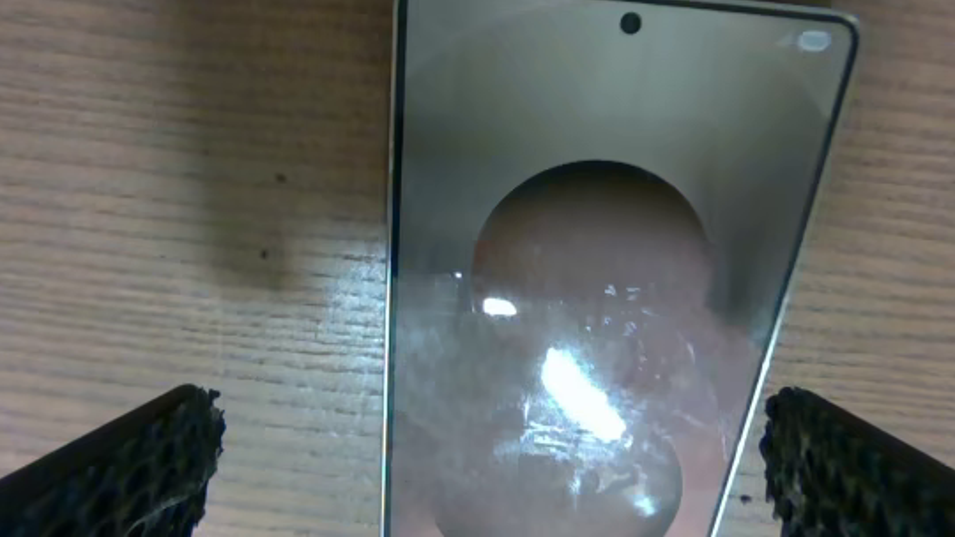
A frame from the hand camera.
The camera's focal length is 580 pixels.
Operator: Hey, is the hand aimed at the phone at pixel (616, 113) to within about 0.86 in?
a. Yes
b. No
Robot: b.
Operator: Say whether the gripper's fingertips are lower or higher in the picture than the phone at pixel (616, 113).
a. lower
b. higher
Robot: a.
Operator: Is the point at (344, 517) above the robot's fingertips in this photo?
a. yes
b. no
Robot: b.
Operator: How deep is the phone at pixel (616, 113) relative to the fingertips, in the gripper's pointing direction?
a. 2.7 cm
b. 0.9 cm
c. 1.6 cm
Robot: a.
